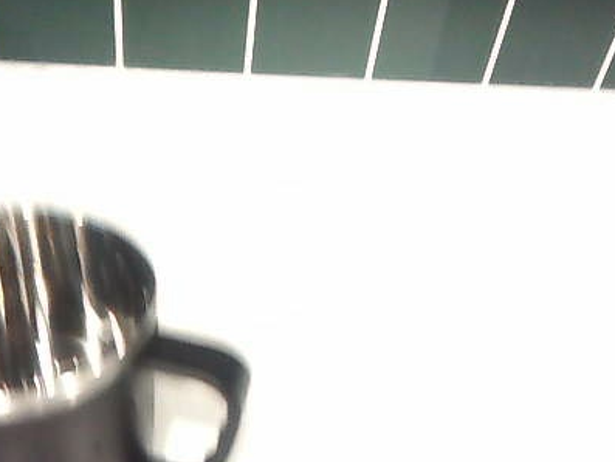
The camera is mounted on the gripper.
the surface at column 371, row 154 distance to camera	0.47 m
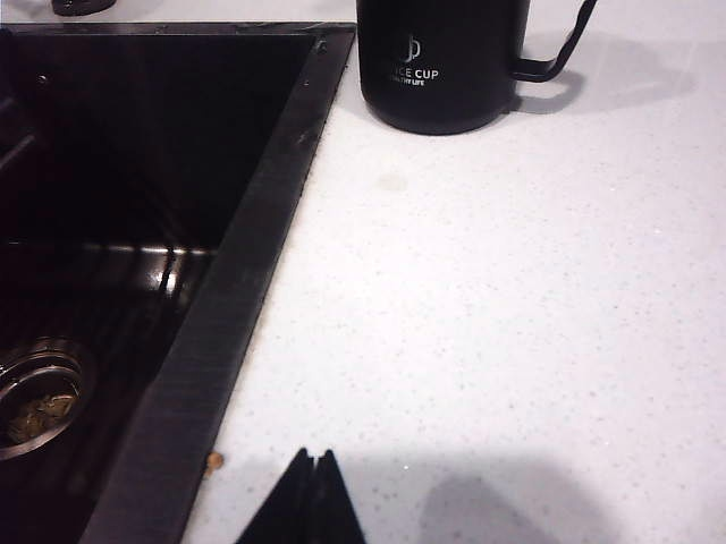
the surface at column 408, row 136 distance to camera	0.27 m
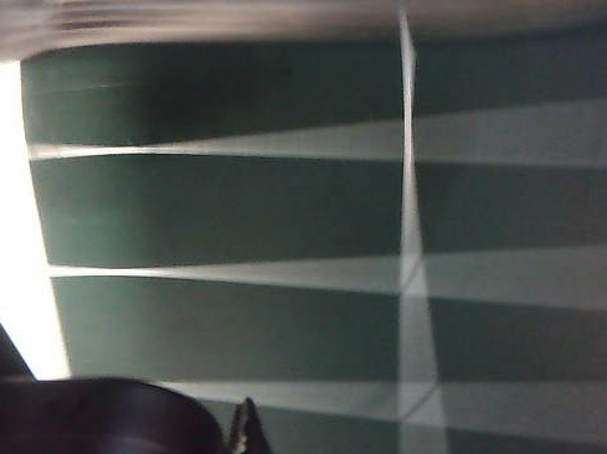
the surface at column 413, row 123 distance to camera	0.31 m
